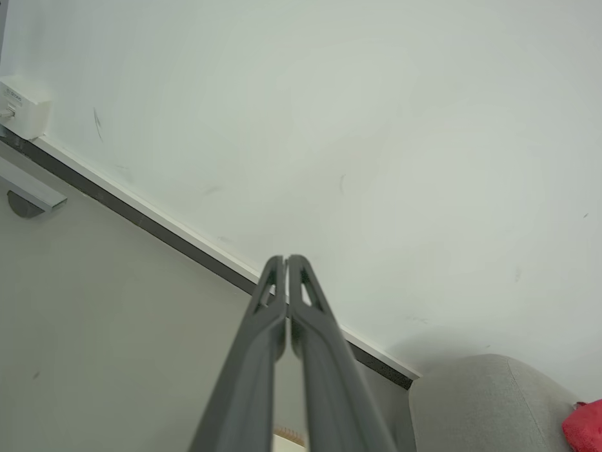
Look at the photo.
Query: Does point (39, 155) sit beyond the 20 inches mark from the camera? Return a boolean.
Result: True
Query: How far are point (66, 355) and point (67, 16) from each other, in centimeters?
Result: 58.1 centimeters
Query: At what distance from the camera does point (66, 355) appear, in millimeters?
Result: 438 millimeters
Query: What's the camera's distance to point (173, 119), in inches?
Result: 23.5 inches
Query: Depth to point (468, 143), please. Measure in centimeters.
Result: 57.2 centimeters
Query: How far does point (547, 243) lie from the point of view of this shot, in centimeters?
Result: 64.4 centimeters
